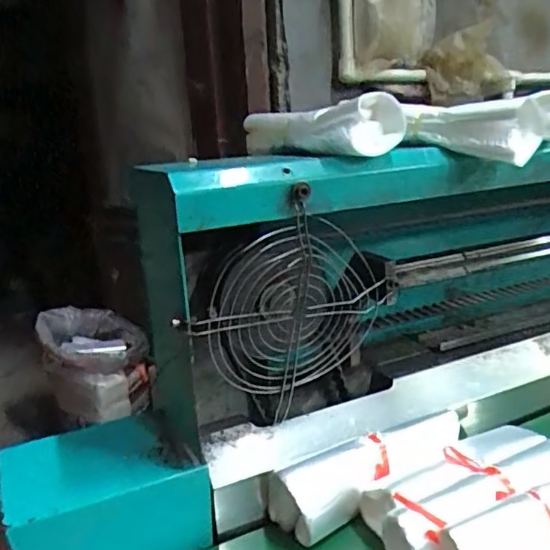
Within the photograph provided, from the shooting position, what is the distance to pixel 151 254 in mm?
1909

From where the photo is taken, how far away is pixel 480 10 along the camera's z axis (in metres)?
1.50

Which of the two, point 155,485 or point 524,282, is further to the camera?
point 524,282

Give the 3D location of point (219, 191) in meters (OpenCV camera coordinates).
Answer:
(-0.043, -0.065, 0.442)

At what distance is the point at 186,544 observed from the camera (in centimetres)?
51.7

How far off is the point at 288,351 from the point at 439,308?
0.21 m

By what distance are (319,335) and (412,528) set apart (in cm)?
18.1

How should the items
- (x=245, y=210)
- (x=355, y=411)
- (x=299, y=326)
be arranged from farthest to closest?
(x=355, y=411) > (x=299, y=326) > (x=245, y=210)

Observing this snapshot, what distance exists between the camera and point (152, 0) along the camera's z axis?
1.50 meters

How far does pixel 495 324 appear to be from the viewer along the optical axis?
745 mm

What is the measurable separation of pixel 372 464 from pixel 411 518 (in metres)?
0.09

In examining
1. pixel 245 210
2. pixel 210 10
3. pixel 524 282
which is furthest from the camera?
pixel 210 10

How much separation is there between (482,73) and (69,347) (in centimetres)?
154.6

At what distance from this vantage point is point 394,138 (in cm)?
50.6

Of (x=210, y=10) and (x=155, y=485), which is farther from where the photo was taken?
(x=210, y=10)

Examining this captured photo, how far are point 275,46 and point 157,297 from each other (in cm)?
94.9

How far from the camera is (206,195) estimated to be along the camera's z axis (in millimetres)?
441

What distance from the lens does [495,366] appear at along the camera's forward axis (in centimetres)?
67.6

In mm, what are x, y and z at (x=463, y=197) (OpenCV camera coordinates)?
(184, -76, 553)

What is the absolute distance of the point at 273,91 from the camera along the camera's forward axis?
142.9 cm

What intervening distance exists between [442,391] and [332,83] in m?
1.12

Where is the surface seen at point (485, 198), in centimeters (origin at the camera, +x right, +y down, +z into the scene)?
(21.3, -7.7, 57.4)

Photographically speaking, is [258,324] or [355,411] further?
[355,411]
